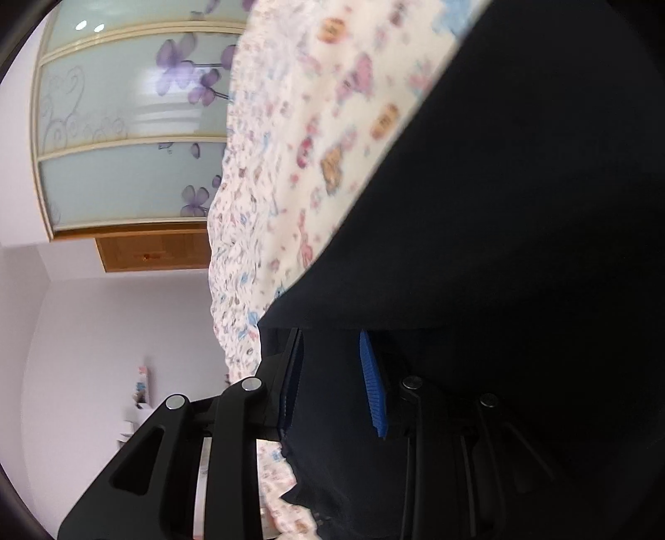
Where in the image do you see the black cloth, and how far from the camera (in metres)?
(498,249), 0.075 metres

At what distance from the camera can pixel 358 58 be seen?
0.10 m

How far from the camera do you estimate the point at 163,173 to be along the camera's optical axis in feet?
5.14

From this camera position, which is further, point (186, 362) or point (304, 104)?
point (186, 362)

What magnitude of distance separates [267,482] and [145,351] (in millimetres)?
2379

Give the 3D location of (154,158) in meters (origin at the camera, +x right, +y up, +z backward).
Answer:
(-1.342, 0.845, -1.444)

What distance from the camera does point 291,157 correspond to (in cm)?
20.1

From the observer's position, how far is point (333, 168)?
0.15 metres

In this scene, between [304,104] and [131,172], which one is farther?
[131,172]

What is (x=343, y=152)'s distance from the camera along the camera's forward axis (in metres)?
0.13

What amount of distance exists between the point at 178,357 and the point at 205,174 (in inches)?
68.41

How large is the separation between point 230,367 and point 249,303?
1.053 ft

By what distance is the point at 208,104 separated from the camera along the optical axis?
1.36 meters

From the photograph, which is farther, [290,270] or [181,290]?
[181,290]

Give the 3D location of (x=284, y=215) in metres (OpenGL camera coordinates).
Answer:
(-0.044, 0.050, -0.225)

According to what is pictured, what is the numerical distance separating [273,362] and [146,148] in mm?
2072

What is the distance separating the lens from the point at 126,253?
2304 millimetres

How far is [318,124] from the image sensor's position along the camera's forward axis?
0.16 m
